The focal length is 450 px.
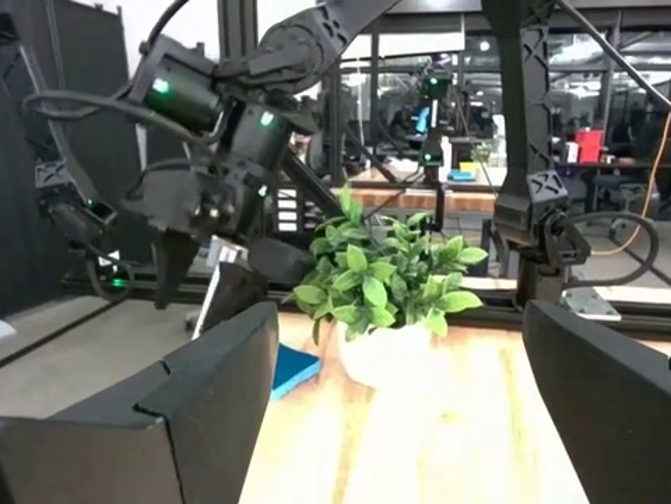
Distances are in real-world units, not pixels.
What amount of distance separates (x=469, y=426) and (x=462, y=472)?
0.171ft

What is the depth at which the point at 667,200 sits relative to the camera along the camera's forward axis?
3.665 meters

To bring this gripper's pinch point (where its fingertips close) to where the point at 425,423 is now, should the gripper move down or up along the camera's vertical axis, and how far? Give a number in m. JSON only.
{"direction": "down", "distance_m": 0.120}

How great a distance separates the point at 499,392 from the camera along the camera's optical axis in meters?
0.397

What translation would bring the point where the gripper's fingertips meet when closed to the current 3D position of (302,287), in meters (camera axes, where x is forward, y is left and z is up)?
(0.268, 0.045, -0.012)

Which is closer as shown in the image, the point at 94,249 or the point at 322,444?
the point at 322,444

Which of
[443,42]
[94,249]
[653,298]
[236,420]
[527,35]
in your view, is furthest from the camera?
[443,42]

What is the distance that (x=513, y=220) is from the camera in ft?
1.608

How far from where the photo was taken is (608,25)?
3.551 meters

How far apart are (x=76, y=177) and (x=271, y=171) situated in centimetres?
34.5

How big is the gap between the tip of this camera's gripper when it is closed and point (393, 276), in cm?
24.9

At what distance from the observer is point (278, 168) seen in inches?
16.00

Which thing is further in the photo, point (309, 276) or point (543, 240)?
point (543, 240)

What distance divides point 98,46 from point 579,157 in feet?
11.380

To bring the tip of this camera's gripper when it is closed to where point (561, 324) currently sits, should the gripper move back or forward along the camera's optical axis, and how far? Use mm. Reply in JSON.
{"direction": "back", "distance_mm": 21}

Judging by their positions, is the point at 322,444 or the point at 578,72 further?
the point at 578,72

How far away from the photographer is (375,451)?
333 mm

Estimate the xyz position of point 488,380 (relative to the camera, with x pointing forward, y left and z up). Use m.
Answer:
(0.418, -0.145, -0.120)

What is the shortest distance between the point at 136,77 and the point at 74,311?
271.1 centimetres

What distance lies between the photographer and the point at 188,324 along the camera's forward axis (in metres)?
0.567

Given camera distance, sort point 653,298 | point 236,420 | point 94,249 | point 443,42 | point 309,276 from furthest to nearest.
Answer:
1. point 443,42
2. point 94,249
3. point 653,298
4. point 309,276
5. point 236,420

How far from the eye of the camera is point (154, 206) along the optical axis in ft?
1.204

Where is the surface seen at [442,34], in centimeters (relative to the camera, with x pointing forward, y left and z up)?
(353.7, -85.8, 173.6)

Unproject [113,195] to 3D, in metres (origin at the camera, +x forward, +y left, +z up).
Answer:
(3.205, 1.509, 0.388)

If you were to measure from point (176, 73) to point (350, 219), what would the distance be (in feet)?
0.592

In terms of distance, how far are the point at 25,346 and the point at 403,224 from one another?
2.473m

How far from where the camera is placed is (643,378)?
6.4cm
